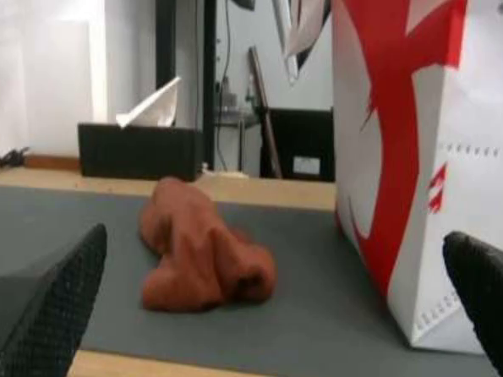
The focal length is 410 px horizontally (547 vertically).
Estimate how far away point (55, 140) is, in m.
0.919
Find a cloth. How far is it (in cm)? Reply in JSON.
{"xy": [210, 266], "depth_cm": 31.7}
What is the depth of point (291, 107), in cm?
288.9
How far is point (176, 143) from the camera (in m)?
0.796
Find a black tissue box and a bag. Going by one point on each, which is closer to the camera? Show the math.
Black tissue box: at (132, 152), depth: about 80.2 cm
Bag: at (489, 32), depth: about 24.2 cm
Depths: 24.2 < 80.2
Answer: bag
